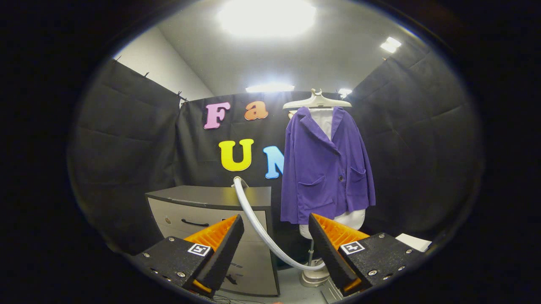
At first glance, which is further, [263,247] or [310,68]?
[310,68]

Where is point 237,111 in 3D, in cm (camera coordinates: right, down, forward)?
(-35.6, -51.2, 125.1)

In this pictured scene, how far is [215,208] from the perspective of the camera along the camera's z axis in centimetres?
39.8

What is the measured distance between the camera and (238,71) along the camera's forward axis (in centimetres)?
211.1

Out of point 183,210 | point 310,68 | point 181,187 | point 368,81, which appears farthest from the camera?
point 310,68

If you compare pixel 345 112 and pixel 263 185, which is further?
pixel 263 185

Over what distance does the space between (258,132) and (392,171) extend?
1.149 metres

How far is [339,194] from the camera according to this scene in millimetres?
543

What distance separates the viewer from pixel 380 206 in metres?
0.770

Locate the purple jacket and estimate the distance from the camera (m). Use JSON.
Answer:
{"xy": [325, 169], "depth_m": 0.580}

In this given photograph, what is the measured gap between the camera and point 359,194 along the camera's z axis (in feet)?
1.757

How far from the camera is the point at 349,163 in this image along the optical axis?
0.553m

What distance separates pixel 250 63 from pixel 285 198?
2.521 metres

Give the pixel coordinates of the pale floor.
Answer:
(291,291)

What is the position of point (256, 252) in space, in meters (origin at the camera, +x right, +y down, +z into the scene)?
(-0.068, 0.412, 0.404)

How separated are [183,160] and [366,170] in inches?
53.32

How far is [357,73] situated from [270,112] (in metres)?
2.452

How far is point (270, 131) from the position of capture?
120.3 centimetres

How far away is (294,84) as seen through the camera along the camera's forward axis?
8.908 feet
